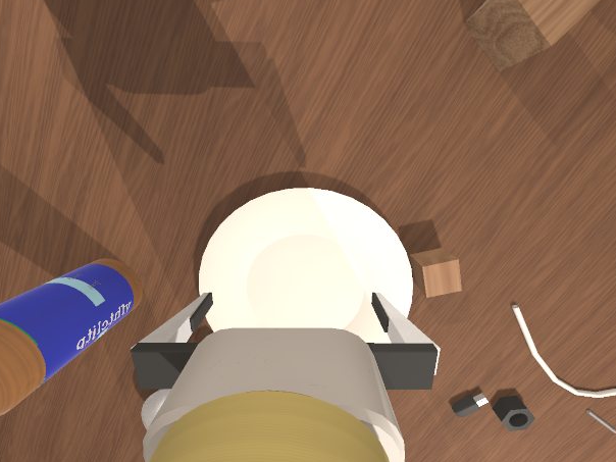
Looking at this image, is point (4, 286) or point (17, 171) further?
point (4, 286)

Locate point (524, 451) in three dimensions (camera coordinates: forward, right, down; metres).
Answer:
(0.324, 0.277, 0.282)

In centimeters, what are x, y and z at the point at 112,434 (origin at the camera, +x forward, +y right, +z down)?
(33.7, -26.3, 27.6)

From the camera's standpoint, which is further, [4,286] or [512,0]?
[4,286]

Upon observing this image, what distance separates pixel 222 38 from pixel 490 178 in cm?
26.4

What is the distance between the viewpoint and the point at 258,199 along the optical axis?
0.235m

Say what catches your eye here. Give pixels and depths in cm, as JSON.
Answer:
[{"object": "cube", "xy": [435, 272], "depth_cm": 23.1}, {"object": "plug", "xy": [468, 405], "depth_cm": 29.4}, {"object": "plate", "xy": [305, 265], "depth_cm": 26.2}, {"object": "bottle", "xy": [48, 330], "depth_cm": 18.2}, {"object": "nut", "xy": [510, 408], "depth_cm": 28.9}]

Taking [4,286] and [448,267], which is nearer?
[448,267]

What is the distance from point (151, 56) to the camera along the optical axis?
0.221 metres

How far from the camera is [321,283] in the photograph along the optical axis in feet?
0.875

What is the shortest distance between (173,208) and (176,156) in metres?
0.050

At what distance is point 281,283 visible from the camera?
0.268 metres

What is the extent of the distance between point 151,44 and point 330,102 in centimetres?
15.9

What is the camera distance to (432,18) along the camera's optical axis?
0.686 feet

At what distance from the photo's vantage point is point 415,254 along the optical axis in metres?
0.258

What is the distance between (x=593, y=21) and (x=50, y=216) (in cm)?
51.1

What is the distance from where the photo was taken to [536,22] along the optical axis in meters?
0.168

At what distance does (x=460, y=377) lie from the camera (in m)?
0.298
